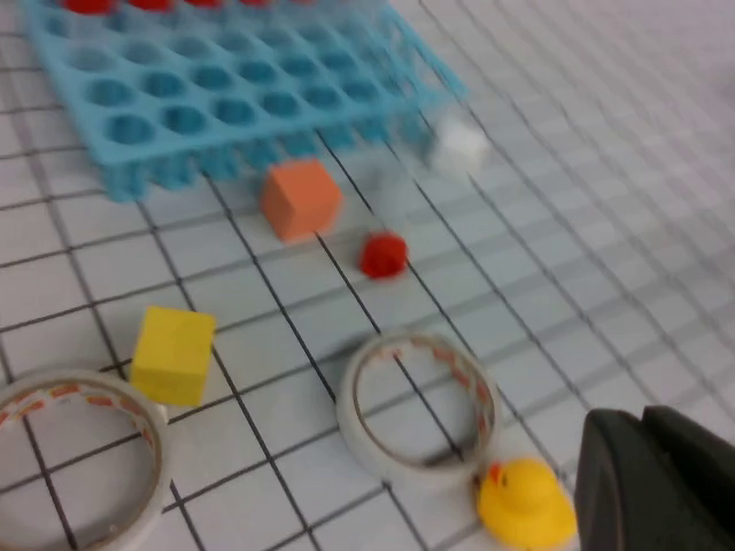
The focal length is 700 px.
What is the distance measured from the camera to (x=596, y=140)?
2.142ft

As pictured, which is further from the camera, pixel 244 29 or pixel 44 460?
pixel 244 29

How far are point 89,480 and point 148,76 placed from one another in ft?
0.82

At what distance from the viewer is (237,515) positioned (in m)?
0.34

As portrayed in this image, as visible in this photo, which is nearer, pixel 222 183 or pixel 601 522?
pixel 601 522

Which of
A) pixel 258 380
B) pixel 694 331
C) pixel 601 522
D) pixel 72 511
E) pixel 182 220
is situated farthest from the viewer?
pixel 694 331

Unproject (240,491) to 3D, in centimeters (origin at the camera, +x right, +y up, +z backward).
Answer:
(-6.4, -10.3, -34.4)

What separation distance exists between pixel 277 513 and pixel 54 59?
0.981ft

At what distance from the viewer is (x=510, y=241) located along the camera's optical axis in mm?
521

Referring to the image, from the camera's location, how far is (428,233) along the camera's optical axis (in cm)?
50.2

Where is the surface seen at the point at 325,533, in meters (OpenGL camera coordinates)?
(-0.022, -0.123, -0.343)

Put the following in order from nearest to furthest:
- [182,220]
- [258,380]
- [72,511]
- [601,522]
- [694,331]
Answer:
[601,522], [72,511], [258,380], [182,220], [694,331]

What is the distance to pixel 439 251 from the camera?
1.612 ft

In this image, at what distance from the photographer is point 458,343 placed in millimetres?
444

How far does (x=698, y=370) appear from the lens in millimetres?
485

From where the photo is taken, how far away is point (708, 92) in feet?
2.60

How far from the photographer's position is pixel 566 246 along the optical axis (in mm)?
536

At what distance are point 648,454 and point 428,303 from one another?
36.3 cm

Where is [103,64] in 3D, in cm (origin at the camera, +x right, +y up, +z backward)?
(-16.7, 13.6, -44.2)

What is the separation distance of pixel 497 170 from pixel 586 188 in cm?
8.0

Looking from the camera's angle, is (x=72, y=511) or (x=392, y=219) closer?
(x=72, y=511)

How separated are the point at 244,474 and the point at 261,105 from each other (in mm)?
237

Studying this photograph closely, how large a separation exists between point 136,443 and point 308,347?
10.9 cm
